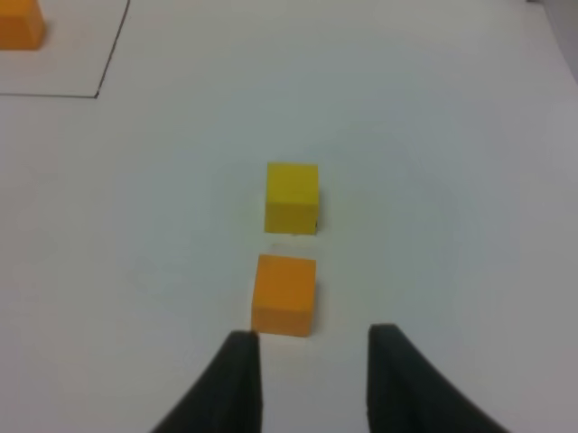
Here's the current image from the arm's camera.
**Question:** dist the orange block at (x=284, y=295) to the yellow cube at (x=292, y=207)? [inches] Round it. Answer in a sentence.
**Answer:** Measured in 3D, the distance from the orange block at (x=284, y=295) to the yellow cube at (x=292, y=207) is 3 in.

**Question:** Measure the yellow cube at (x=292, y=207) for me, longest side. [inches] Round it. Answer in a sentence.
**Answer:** The length of the yellow cube at (x=292, y=207) is about 2 in.

